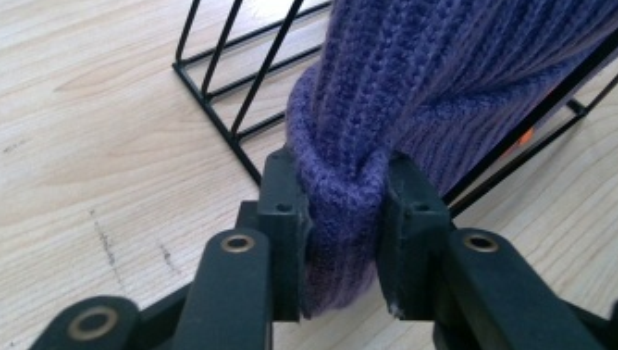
Prompt: What's the range from the camera to the spot at (550, 237), in cm?
Response: 20.1 cm.

Prompt: How far does the spot at (171, 113) lie from the point of view of this shot, in cm?
Response: 21.4 cm.

Prompt: the camera and the spot at (206, 273) more than 3 cm apart? (Y/N)
Response: Y.

